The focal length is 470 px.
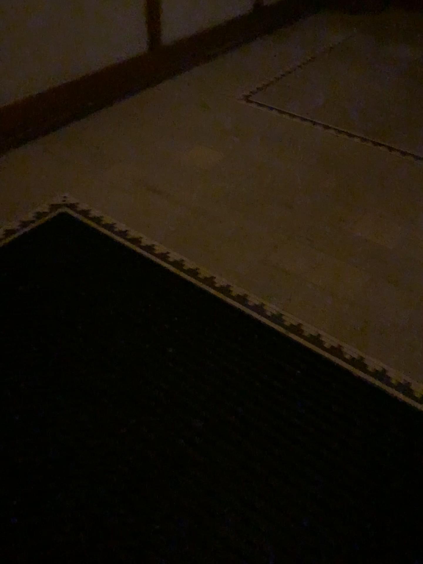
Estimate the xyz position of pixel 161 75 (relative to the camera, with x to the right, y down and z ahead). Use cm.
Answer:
(-35, -140, 325)

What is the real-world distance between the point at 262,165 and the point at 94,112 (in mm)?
1128

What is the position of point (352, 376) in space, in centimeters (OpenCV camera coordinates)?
(47, 33, 155)

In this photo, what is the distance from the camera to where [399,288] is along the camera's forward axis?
1876 millimetres

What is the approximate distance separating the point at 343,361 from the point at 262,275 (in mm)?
481

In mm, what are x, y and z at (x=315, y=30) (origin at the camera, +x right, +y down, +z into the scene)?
(938, -2203, 4211)

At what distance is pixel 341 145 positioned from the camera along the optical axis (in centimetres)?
271

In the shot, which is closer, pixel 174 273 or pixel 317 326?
pixel 317 326

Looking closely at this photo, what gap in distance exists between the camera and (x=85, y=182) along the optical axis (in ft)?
7.58

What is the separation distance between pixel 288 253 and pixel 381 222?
1.72 feet

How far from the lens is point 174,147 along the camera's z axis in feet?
8.52

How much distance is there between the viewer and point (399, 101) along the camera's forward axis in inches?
126

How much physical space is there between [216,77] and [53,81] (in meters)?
1.25

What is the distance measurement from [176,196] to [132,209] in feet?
0.76

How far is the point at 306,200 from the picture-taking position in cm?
230

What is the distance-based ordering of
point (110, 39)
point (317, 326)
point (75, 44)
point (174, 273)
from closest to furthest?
point (317, 326), point (174, 273), point (75, 44), point (110, 39)

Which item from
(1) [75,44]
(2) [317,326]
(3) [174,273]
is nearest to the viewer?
(2) [317,326]

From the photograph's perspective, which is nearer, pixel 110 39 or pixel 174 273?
pixel 174 273

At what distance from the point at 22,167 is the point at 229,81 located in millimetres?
1657

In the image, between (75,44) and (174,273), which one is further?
(75,44)

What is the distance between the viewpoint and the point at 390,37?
418cm

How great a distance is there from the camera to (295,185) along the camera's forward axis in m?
2.39

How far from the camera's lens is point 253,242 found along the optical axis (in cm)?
205
